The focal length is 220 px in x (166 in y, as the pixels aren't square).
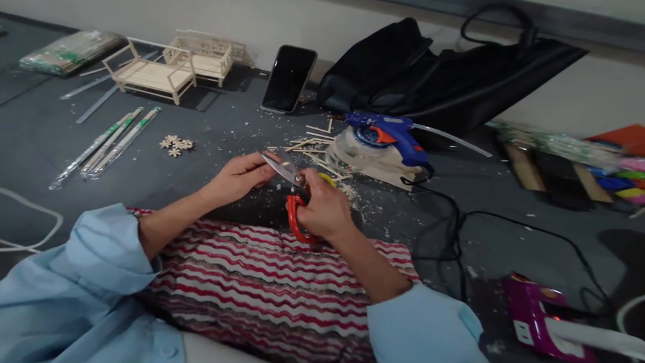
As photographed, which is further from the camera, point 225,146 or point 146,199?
point 225,146

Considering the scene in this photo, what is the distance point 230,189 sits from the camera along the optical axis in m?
0.251

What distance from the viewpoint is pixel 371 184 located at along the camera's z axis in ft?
1.481

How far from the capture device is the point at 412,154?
0.321 metres

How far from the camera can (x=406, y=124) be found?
34.9 cm

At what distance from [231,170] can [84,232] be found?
192mm

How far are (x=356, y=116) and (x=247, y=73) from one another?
0.380 metres

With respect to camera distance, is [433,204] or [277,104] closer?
[277,104]

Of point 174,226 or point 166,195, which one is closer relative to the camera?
point 174,226

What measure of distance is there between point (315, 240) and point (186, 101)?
44.0cm

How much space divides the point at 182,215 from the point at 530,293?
498 mm

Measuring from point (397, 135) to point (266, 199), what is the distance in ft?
0.764

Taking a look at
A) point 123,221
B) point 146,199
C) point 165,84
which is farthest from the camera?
point 165,84

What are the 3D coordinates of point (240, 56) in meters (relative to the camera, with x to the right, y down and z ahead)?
(-0.200, -0.420, 0.467)

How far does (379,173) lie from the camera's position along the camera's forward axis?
46.6 centimetres

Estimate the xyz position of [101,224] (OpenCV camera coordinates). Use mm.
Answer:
(-253, 72, 203)

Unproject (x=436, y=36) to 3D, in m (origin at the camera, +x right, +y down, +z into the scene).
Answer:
(0.218, -0.378, 0.460)

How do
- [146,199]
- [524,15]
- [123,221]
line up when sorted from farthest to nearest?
[524,15] → [146,199] → [123,221]

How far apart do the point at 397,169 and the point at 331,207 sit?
0.248 meters

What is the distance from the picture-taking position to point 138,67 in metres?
0.332

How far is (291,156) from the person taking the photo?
411 mm

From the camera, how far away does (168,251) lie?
0.265 metres

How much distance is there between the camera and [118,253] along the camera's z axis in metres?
0.198
